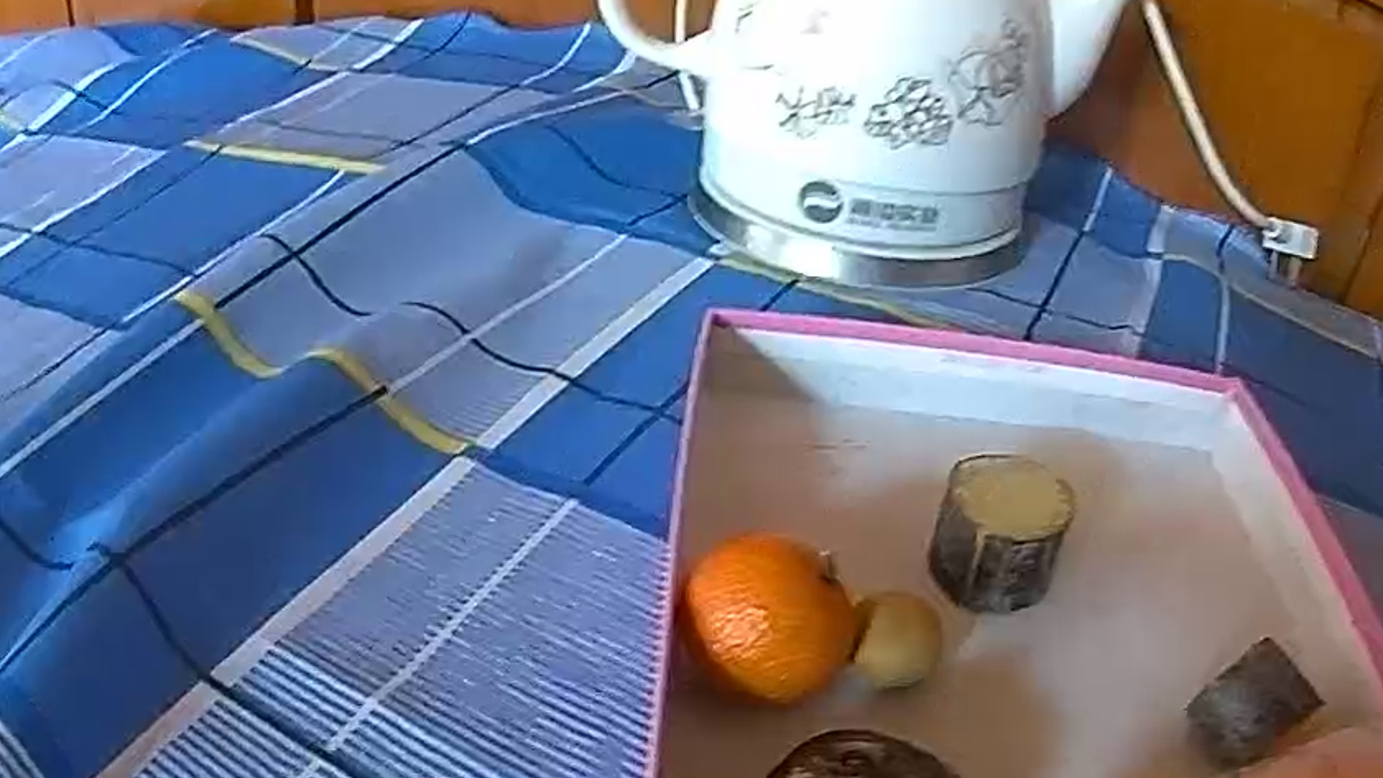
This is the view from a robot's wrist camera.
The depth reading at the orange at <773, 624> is 21 centimetres.
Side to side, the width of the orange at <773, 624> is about 3 centimetres.
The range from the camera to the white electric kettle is 34 centimetres.
